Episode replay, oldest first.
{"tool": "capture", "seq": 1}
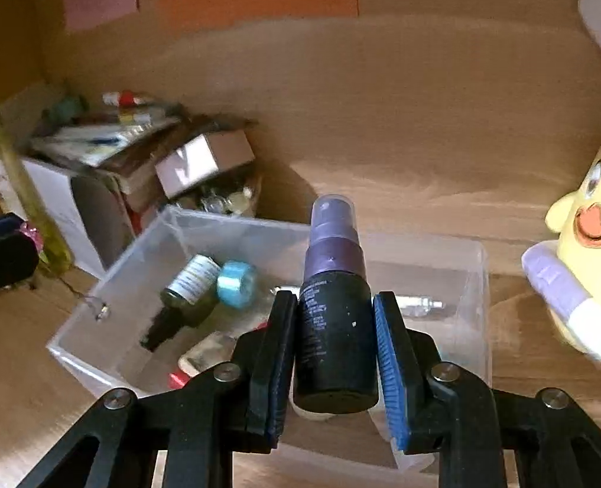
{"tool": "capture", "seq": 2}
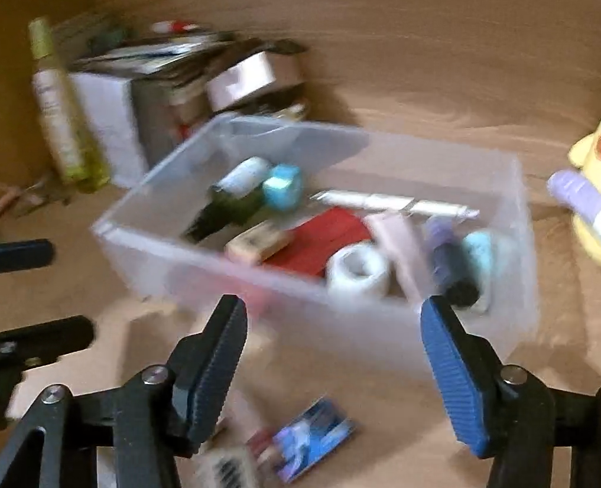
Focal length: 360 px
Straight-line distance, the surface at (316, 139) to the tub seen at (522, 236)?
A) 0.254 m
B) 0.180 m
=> B
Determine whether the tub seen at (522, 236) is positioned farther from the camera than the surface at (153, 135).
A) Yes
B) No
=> B
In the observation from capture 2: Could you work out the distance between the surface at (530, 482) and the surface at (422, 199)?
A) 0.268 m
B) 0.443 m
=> A
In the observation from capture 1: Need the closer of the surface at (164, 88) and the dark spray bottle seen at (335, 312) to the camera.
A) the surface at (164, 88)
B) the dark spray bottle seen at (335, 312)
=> B
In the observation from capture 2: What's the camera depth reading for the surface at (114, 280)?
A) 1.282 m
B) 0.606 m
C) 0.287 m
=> C
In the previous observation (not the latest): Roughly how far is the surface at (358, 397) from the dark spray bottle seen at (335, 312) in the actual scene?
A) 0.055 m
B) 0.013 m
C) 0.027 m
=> C
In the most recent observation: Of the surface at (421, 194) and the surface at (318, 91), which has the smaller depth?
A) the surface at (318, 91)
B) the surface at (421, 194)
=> B
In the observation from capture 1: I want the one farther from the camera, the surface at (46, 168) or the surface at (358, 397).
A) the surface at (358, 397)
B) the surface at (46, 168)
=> B
